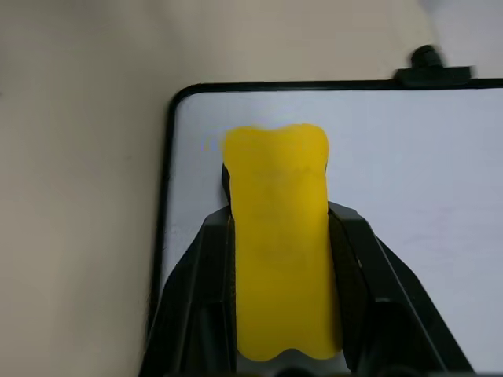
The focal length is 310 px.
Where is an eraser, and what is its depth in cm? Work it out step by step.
Position in the image: (279, 236)
Edge pixels: (274, 129), (288, 348)
Apparent size = √((288 - 274)² + (348 - 129)²) = 219 px
Actual size ≈ 6.1 cm
Depth = focal length · actual size / apparent size = 310 · 6.1 / 219 = 8.6 cm
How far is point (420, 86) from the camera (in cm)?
12.6
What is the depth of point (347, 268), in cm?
7.3
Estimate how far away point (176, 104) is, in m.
0.124
